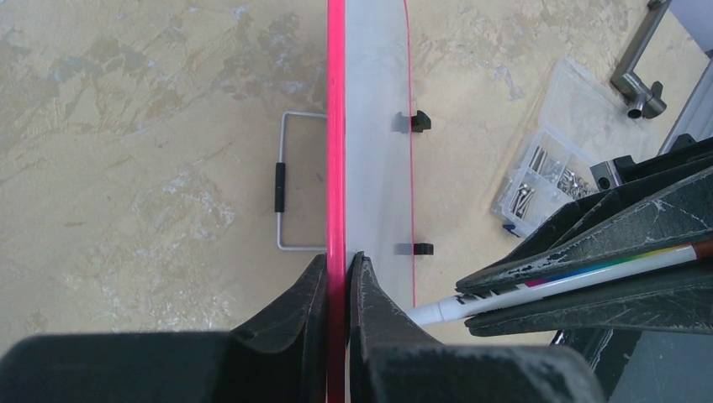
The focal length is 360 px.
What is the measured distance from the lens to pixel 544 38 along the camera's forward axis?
52.3 centimetres

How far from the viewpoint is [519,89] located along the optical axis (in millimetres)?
500

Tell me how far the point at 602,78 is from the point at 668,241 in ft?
1.805

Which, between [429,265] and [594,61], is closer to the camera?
[429,265]

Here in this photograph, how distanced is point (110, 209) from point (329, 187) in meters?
0.319

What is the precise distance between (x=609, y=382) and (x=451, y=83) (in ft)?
1.494

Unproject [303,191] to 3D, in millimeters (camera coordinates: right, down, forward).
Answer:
(-65, -14, 400)

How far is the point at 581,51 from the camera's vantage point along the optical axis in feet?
1.775

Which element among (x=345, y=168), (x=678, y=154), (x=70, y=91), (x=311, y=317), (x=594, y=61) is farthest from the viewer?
(x=594, y=61)

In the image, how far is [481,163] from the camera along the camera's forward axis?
470mm

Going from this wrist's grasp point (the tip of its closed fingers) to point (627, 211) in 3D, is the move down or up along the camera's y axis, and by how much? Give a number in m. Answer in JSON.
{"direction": "up", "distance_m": 0.022}

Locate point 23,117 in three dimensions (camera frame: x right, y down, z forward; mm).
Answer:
(-315, -81, 333)

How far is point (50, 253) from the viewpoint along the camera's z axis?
0.328 metres

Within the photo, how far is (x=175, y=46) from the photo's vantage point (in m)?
0.377

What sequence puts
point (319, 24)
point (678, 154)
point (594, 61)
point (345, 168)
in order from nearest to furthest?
1. point (345, 168)
2. point (678, 154)
3. point (319, 24)
4. point (594, 61)

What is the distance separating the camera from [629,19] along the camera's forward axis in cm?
57.8

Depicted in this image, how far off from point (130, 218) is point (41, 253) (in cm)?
7.8

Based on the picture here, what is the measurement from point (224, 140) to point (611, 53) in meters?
0.591

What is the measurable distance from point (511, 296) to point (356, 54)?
0.116 m

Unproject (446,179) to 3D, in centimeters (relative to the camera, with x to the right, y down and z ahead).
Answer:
(10.6, -3.2, 45.4)

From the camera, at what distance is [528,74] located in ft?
1.666

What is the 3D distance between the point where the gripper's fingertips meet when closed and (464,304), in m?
0.053

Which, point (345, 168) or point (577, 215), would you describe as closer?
point (345, 168)

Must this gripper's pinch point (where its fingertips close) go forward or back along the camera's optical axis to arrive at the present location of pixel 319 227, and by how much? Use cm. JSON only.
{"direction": "forward", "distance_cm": 25.3}

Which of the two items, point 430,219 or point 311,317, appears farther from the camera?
point 430,219

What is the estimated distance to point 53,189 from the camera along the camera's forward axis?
0.334 metres

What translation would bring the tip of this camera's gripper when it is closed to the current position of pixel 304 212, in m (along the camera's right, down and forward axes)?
(-0.055, -0.015, 0.250)
